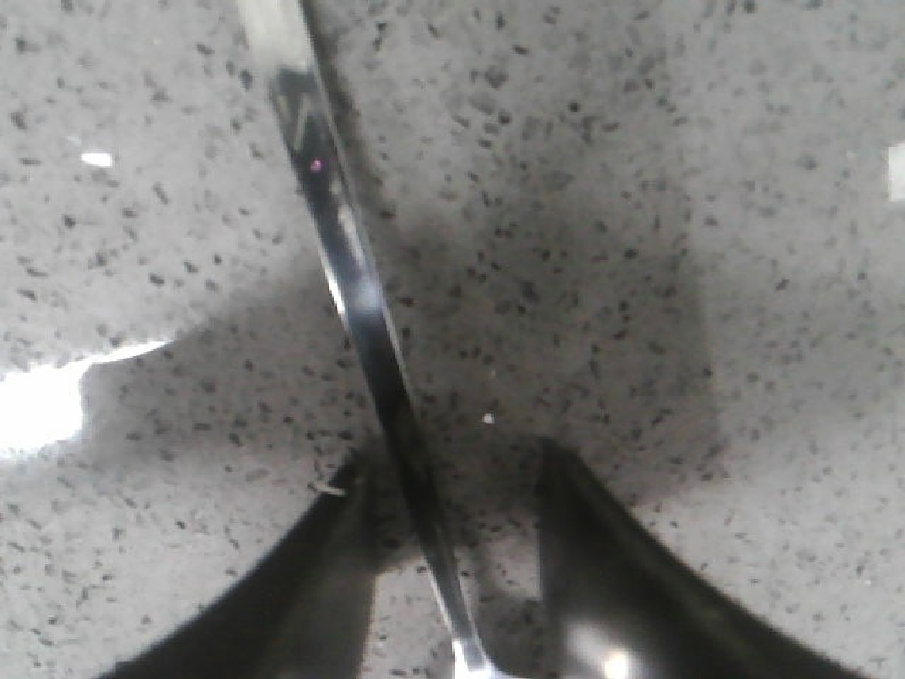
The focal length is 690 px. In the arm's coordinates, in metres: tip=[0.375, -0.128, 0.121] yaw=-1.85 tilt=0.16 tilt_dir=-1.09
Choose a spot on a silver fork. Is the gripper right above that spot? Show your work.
Silver fork: pixel (280, 41)
Where the gripper would land: (458, 483)
Error right in the image ≈ -0.025 m
Error up in the image ≈ 0.075 m
Image right, in the arm's axes = (cos(yaw), sin(yaw)) = (cos(-1.85), sin(-1.85)) = (-0.276, -0.961)
Image up, in the arm's axes = (-sin(yaw), cos(yaw)) = (0.961, -0.276)
Move = error right · image right + error up · image up = -0.025 · (-0.276, -0.961) + 0.075 · (0.961, -0.276) = (0.079, 0.003) m
New position = tip + move = (0.375, -0.128) + (0.079, 0.003) = (0.454, -0.125) m
Distance to move = √(0.079² + 0.003²) = 0.079 m
Lined up (within 0.02 m)? 0.079 ≥ 0.02, so no
